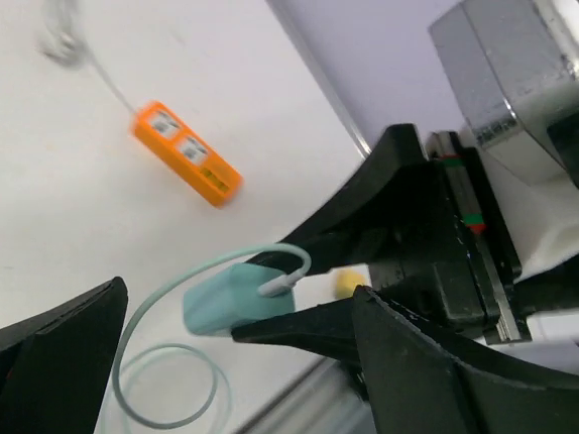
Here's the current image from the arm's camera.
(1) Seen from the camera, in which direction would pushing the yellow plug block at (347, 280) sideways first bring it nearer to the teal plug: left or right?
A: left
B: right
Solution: A
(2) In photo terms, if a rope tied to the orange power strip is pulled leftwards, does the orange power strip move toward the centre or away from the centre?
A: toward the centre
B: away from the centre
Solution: B
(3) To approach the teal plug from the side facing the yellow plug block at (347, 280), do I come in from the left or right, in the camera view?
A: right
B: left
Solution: A
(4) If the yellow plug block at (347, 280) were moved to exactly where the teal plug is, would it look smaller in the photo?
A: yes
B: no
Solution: B
